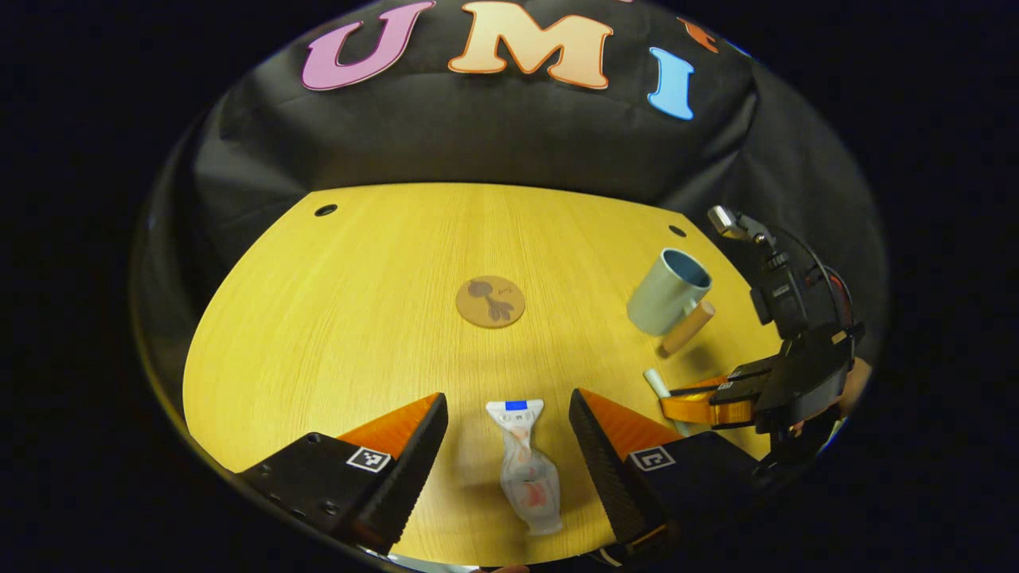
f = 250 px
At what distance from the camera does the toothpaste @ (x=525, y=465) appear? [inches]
About 6.0in

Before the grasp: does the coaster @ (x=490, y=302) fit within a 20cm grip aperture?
Yes

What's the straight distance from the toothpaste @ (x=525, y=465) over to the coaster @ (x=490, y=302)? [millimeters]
About 198mm

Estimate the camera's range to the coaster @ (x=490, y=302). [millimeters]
About 291mm

